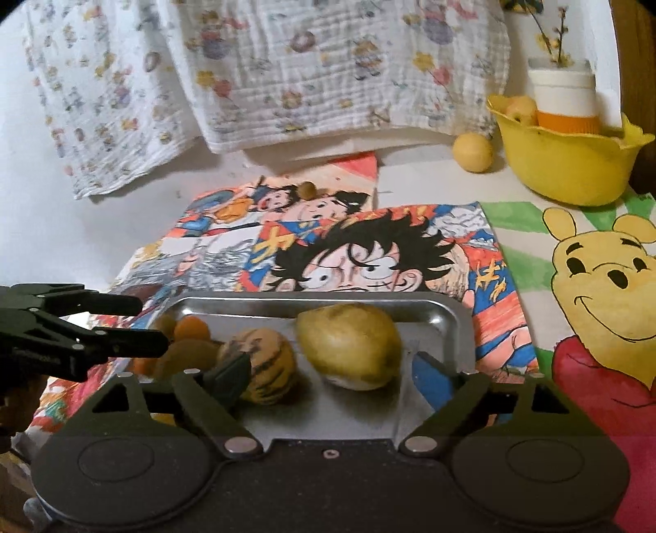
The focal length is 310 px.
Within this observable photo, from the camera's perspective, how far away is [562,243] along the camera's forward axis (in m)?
0.233

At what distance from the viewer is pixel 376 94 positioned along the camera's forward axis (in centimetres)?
35.9

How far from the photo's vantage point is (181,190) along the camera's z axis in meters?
0.563

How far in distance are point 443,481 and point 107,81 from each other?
719mm

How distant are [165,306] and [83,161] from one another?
0.575 meters

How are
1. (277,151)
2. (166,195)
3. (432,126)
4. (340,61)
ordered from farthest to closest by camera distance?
(166,195)
(277,151)
(432,126)
(340,61)

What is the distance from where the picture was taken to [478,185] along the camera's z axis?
34.6 cm

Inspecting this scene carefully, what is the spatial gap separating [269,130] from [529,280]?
0.386m

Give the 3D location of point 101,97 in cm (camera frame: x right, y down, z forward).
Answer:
(-47.5, -38.1, 40.4)

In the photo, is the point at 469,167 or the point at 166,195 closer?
the point at 469,167

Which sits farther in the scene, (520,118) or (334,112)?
(334,112)

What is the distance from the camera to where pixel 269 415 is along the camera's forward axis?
191mm

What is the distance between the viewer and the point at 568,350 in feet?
0.518

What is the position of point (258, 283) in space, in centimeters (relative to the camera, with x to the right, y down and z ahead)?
(-7.5, 0.0, 30.9)

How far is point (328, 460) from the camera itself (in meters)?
0.051

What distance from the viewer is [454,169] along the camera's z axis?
15.37 inches

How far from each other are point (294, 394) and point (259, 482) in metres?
0.161
